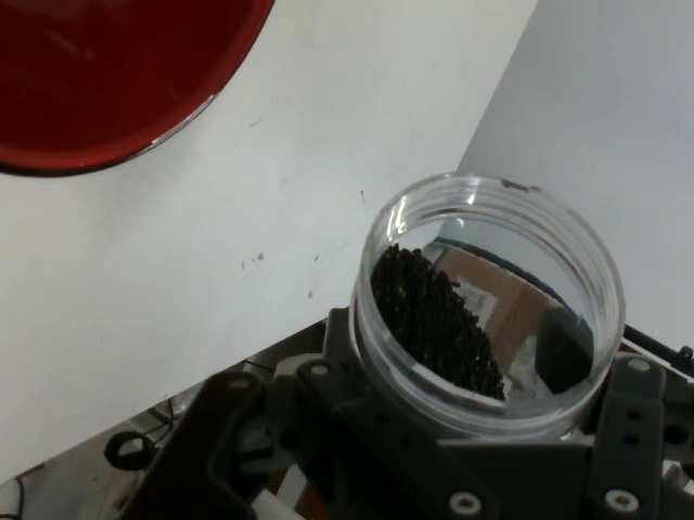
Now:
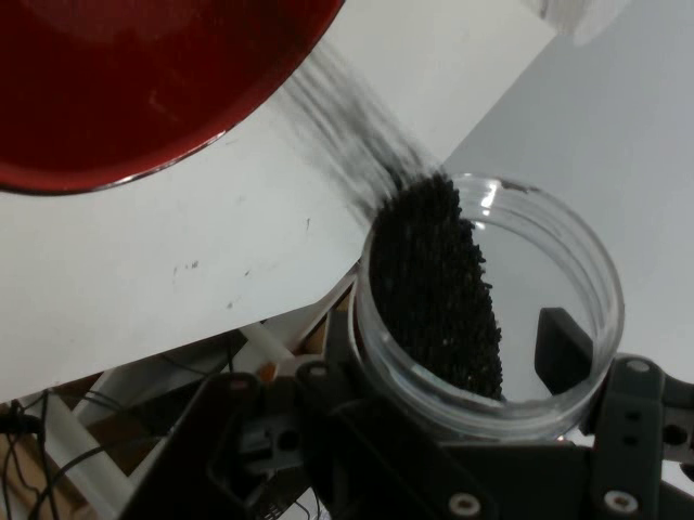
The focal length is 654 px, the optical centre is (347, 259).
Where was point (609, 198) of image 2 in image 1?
[676, 98]
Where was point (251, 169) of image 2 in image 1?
[283, 149]
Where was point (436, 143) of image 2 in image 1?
[472, 87]
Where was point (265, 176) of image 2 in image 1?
[300, 154]
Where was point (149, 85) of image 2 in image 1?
[137, 63]
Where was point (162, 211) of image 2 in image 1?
[209, 208]
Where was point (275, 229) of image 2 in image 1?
[330, 208]
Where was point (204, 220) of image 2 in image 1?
[254, 210]
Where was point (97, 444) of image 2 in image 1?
hidden
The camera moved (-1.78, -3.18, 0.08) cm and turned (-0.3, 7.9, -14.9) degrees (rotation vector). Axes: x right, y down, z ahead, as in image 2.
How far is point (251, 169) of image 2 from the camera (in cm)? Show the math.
Same point in image 1: (283, 149)
Lens distortion: small
Without the rotation = (283, 149) rotated by (0.3, -7.9, 14.9) degrees = (223, 118)
Disparity in y = 118 - 169 = -51 px
Pixels from centre = 118 - 259 = -141 px
Depth = (focal length * move down - pixels from centre * move ahead) / disparity = (654 * (-3.18) - (-141) * 0.08) / (-51) = (-2079.72 - (-11.28)) / (-51) = -2068.44 / (-51) = 40.6 cm
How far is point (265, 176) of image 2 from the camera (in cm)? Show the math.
Same point in image 1: (300, 154)
Lens distortion: small
Without the rotation = (300, 154) rotated by (0.3, -7.9, 14.9) degrees = (239, 128)
Disparity in y = 128 - 176 = -48 px
Pixels from centre = 128 - 259 = -131 px
Depth = (focal length * move down - pixels from centre * move ahead) / disparity = (654 * (-3.18) - (-131) * 0.08) / (-48) = (-2079.72 - (-10.48)) / (-48) = -2069.24 / (-48) = 43.1 cm
